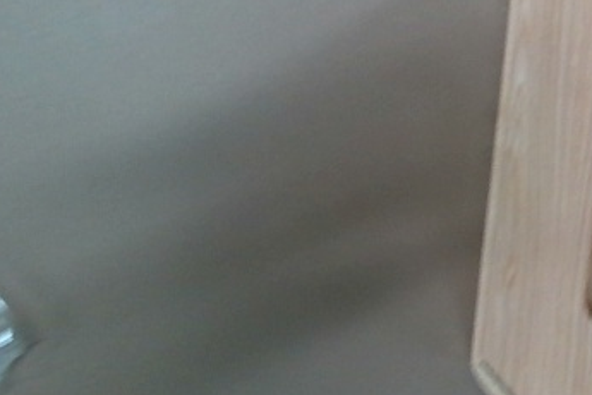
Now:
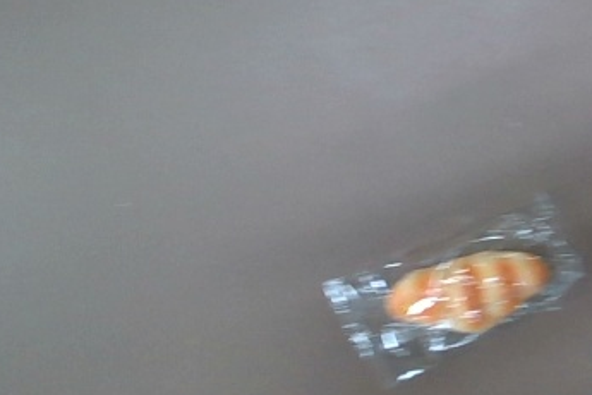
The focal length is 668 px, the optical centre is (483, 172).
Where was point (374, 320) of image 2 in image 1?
out of view
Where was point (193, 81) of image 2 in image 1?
out of view
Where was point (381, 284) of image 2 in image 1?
out of view
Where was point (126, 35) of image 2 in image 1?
out of view
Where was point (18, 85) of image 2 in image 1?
out of view
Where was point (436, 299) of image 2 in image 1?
out of view
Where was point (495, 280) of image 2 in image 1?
out of view
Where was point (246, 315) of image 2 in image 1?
out of view
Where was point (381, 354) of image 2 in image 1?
out of view
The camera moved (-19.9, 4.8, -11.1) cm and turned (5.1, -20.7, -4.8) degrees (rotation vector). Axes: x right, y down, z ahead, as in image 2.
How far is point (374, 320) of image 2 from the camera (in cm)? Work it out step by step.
In image 1: out of view, so can't triangulate
Depth by eye ≈ 56.0 cm
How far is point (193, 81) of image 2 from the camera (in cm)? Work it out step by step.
In image 1: out of view, so can't triangulate
Depth by eye ≈ 53.7 cm
